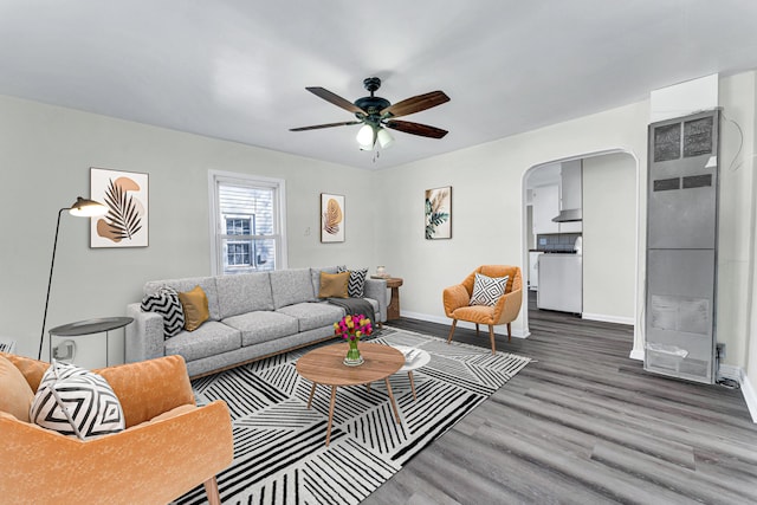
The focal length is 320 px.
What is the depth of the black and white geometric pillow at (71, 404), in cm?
115.6
